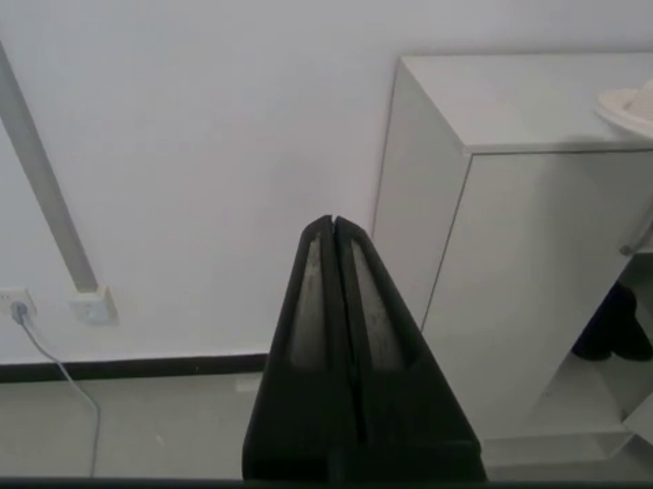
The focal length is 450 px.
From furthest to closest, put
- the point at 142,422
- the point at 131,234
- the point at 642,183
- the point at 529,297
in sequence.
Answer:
the point at 142,422 → the point at 131,234 → the point at 529,297 → the point at 642,183

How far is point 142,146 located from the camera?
2.394 ft

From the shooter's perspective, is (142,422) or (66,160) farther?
(142,422)

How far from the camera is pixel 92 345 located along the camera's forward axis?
1.04 m

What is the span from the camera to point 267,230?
2.865ft

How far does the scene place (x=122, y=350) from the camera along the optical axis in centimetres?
106.1

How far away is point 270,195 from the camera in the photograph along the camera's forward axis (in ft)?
2.70

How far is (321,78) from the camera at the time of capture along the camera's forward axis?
2.288 ft

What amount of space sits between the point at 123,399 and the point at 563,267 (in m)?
1.02

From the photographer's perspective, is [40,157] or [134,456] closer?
[40,157]

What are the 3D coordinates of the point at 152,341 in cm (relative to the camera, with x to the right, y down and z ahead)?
(-42.1, 23.3, 105.1)

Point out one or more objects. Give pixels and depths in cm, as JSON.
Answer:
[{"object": "handle", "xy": [645, 224], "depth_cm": 55.3}]

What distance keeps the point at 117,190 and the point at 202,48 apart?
0.30m

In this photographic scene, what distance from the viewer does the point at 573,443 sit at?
1.07m

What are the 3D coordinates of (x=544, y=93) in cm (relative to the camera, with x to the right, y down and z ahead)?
(26.7, -18.6, 57.2)

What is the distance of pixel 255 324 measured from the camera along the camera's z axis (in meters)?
1.06

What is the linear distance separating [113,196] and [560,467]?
1123mm

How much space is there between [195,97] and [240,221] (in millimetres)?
250
